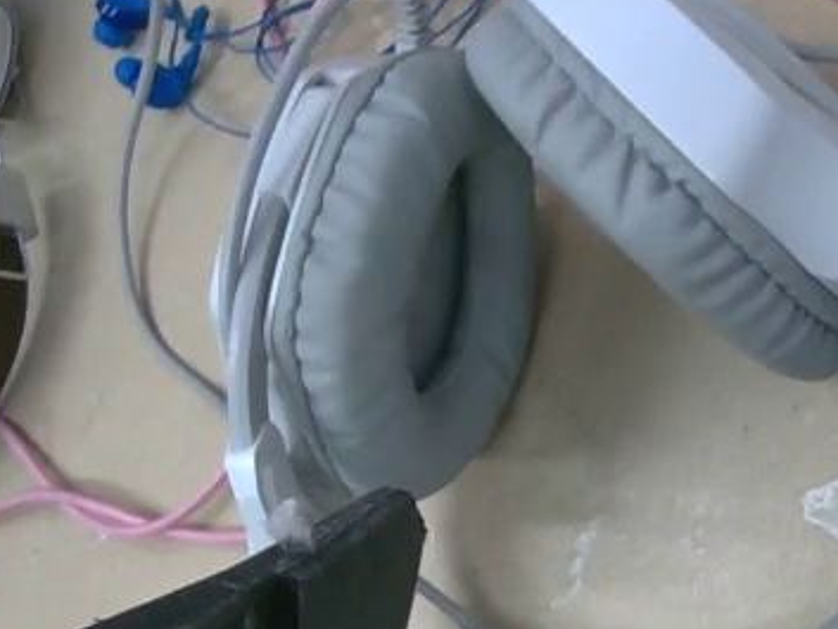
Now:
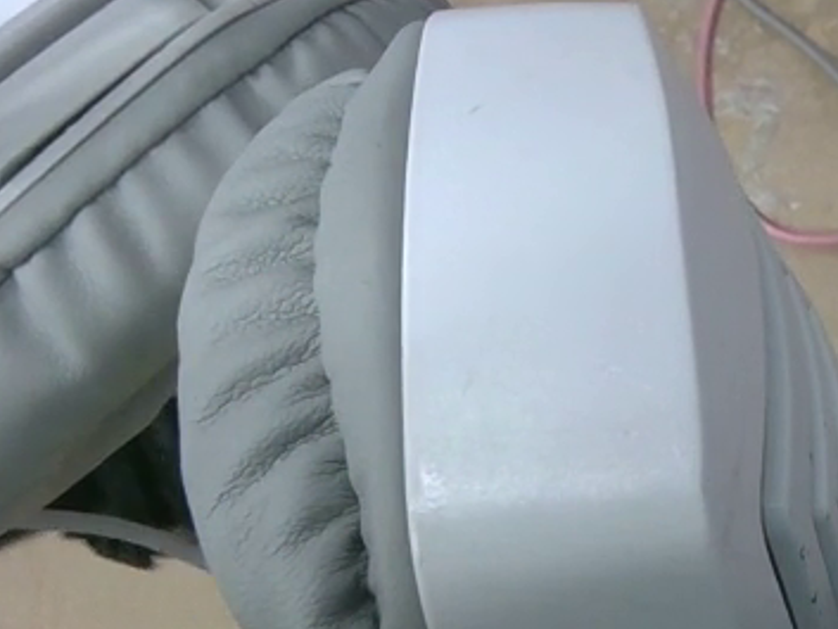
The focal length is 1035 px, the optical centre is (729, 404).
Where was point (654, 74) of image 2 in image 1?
moved
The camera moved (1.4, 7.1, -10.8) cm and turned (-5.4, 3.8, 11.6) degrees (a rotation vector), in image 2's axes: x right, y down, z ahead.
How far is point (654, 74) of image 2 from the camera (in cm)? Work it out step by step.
Same point in image 1: it moved, so can't triangulate
Depth ≈ 8.4 cm
